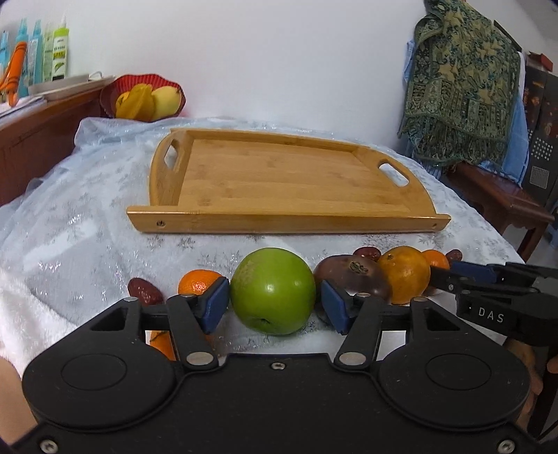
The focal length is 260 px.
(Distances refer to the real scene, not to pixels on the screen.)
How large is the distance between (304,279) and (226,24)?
0.732 metres

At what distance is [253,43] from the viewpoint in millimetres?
611

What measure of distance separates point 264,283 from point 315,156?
336 millimetres

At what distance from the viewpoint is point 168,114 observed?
516 millimetres

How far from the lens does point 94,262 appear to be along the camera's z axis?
7.27 inches

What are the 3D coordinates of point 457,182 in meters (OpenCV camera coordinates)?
(0.586, -0.123, 0.696)

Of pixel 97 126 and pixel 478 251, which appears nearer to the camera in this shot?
pixel 478 251

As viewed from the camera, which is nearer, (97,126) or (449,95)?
(97,126)

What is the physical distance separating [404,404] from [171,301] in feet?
0.291

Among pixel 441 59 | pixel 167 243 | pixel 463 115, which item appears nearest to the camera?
pixel 167 243

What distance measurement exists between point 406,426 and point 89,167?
17.30 inches

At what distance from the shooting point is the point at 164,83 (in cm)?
57.4

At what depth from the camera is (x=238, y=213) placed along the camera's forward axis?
22.7 cm

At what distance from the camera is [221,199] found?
0.273 metres

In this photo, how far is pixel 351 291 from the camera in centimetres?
16.6

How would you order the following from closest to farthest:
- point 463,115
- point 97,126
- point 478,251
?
point 478,251
point 97,126
point 463,115

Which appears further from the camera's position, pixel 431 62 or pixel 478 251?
pixel 431 62

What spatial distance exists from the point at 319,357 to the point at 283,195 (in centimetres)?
25.0

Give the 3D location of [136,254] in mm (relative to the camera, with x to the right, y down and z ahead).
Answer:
(-123, 30, 202)

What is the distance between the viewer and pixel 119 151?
0.368 meters

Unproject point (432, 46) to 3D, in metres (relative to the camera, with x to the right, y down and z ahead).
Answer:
(0.519, -0.579, 0.607)

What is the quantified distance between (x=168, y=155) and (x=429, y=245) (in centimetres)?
37.2

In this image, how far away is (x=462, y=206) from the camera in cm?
43.5
